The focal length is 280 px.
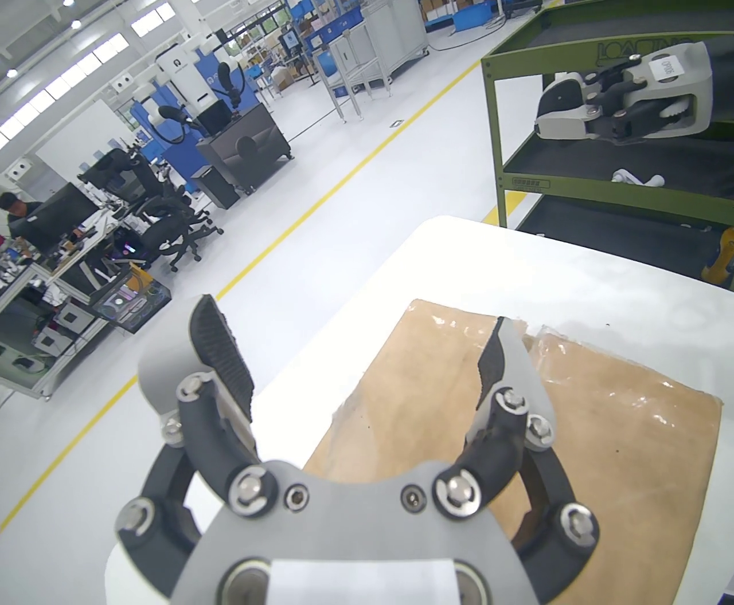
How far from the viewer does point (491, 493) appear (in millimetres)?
62

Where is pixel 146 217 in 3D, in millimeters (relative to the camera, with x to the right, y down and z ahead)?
(-2412, -1007, 3041)

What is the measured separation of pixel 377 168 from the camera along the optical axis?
236.8 cm

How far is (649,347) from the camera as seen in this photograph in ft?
1.017

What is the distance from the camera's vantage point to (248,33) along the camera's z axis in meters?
5.029

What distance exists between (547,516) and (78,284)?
352.7 cm

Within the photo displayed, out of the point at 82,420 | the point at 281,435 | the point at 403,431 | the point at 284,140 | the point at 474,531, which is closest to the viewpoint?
the point at 474,531

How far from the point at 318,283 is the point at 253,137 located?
2.573 metres

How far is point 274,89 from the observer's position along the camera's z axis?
600.2 centimetres

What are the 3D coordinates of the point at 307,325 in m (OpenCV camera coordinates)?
(-0.274, 0.109, 1.533)

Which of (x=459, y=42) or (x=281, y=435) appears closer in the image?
(x=281, y=435)

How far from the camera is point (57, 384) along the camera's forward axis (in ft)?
8.513

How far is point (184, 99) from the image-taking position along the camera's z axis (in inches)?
118.15

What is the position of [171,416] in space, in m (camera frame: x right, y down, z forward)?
(-0.058, 0.035, 0.084)

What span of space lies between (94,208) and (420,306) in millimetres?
3960

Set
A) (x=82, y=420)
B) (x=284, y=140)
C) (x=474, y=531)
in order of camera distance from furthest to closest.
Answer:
1. (x=284, y=140)
2. (x=82, y=420)
3. (x=474, y=531)

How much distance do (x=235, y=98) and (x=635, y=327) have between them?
419.8 centimetres

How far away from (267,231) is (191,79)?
2.193m

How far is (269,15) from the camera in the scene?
4.725m

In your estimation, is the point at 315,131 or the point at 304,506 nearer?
the point at 304,506

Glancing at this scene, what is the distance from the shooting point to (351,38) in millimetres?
3220

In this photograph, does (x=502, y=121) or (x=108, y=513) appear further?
(x=502, y=121)

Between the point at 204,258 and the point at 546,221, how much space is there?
287.7cm
